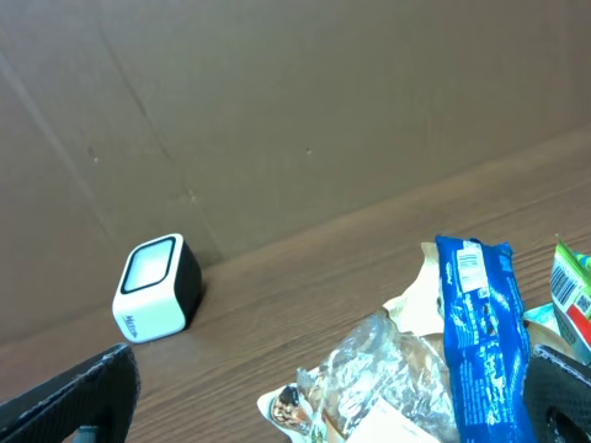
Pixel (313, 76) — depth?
57.0 centimetres
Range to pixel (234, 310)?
51.8 centimetres
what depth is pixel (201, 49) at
56.1 centimetres
